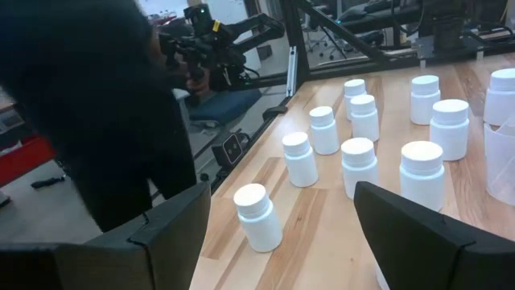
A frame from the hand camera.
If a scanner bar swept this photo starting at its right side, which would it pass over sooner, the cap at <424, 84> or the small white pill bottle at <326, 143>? the cap
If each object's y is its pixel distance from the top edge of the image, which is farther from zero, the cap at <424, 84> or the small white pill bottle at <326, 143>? the small white pill bottle
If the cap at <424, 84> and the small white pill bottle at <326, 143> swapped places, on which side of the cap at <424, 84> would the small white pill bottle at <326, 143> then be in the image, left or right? right
